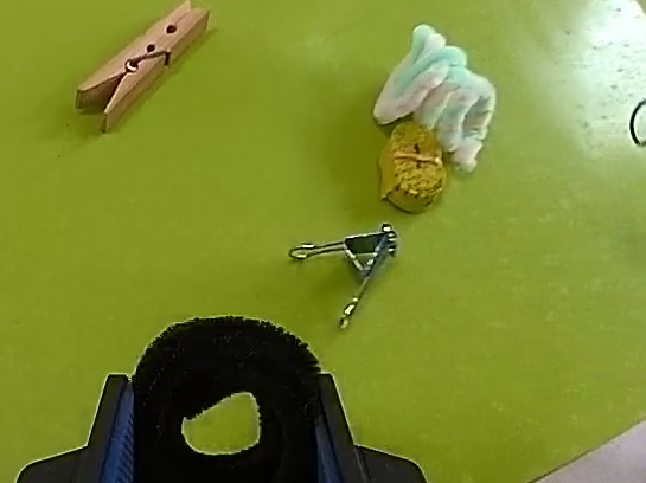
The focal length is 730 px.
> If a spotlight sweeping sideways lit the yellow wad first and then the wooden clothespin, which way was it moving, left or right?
left
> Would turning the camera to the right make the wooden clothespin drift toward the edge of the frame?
yes
